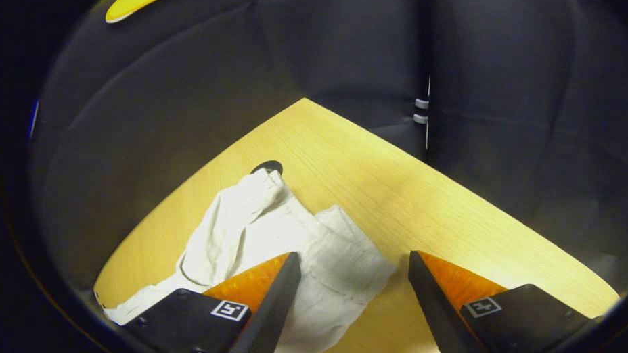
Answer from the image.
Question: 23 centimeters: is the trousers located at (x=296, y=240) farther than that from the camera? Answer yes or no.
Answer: no

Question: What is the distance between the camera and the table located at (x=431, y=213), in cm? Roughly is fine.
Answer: roughly 17 centimeters

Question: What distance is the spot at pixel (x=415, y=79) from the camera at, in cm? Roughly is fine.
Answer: roughly 36 centimeters

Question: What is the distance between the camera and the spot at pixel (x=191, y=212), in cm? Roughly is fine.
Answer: roughly 29 centimeters

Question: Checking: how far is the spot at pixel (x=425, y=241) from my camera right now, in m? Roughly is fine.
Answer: roughly 0.15 meters

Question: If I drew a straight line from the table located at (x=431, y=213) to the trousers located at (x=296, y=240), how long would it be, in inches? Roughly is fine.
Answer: roughly 5 inches

